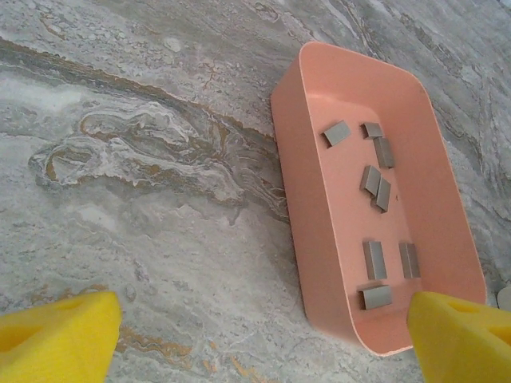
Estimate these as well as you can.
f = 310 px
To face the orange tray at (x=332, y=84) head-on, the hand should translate 2.0 inches to the right and 1.7 inches up.
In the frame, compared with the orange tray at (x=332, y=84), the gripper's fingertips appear lower.
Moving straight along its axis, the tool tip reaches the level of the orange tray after 7.0 inches.
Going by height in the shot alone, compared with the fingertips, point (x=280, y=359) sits lower.
